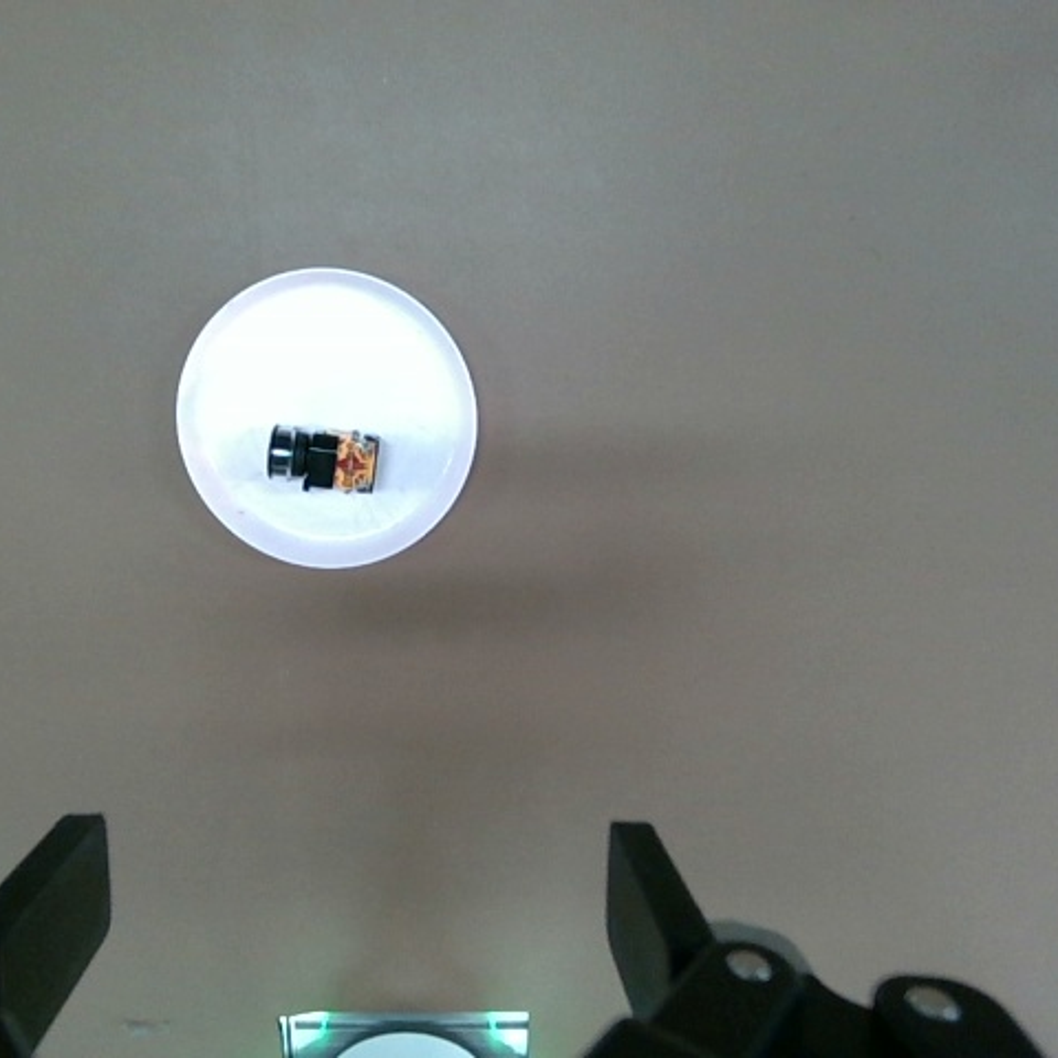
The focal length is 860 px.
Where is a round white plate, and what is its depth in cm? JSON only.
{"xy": [316, 347], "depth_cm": 53.0}
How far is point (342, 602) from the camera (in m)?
0.575
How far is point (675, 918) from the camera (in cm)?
11.7
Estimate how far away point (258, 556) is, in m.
0.568
